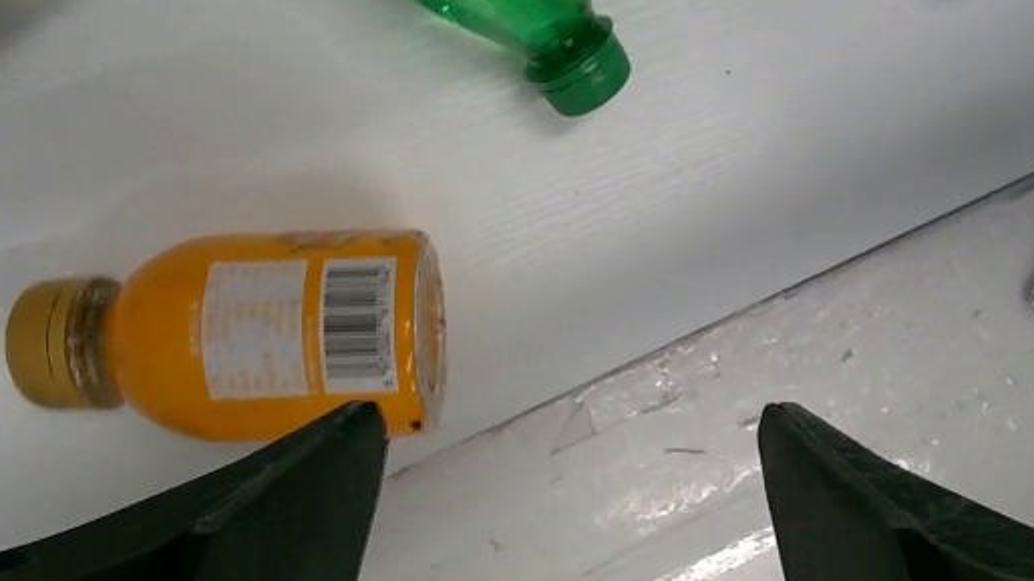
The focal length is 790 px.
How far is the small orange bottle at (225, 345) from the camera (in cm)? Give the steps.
Physical size ≈ 5.8 cm
Edge pixels: (222, 235), (228, 438)
Size in the image = √((228 - 222)² + (438 - 235)²) = 203 px
Distance from the camera = focal length × physical size / size in the image = 790 × 5.8 / 203 = 22.6 cm
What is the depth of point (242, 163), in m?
0.254
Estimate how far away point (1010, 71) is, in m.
0.330
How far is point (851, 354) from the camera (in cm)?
35.7
